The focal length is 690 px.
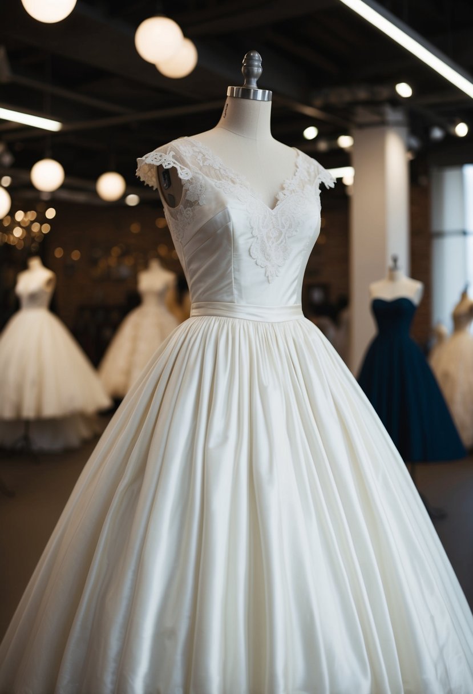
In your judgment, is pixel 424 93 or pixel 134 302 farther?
pixel 134 302

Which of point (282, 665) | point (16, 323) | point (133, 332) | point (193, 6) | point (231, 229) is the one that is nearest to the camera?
point (282, 665)

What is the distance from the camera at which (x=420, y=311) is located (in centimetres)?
973

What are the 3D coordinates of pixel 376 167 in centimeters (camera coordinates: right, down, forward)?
(139, -178, 681)

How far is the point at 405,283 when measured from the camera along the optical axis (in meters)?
4.62

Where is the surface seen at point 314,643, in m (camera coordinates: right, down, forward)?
(0.18, 0.68, 1.57)

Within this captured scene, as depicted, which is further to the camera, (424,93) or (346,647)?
(424,93)

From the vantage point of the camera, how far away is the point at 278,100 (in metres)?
6.41

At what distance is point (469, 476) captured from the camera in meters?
5.54

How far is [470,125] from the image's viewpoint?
8.23 meters

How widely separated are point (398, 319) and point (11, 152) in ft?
23.5

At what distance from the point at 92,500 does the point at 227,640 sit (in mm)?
520

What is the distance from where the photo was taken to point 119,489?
179 cm

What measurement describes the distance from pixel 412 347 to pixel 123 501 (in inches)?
113

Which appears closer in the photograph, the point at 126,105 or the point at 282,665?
the point at 282,665

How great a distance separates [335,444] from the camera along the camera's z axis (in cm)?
183

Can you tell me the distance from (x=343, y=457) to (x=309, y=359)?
304 millimetres

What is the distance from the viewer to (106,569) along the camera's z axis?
173 centimetres

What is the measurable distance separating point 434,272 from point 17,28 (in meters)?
6.57

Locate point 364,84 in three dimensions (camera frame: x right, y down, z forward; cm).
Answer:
(113, -232, 606)

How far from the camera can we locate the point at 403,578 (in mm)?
1726

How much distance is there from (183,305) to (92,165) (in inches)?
102

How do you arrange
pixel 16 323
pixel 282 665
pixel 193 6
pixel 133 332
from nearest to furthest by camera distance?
1. pixel 282 665
2. pixel 193 6
3. pixel 16 323
4. pixel 133 332
